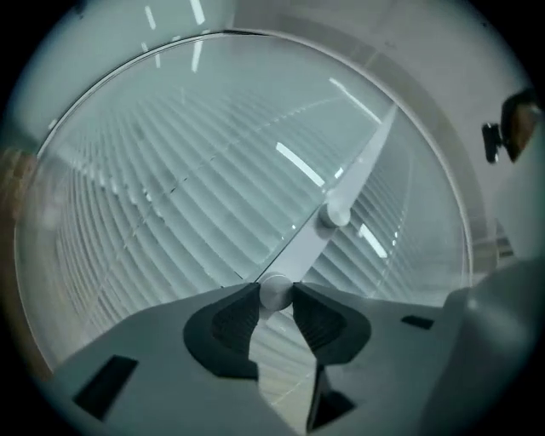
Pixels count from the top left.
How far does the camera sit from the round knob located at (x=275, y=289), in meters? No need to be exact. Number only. 0.10
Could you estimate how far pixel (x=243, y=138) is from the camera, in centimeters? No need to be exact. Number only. 20
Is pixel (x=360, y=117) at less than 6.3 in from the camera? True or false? False
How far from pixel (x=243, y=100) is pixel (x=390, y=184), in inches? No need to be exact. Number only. 16
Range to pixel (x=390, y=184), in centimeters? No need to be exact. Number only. 24
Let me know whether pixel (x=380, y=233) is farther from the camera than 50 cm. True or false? False
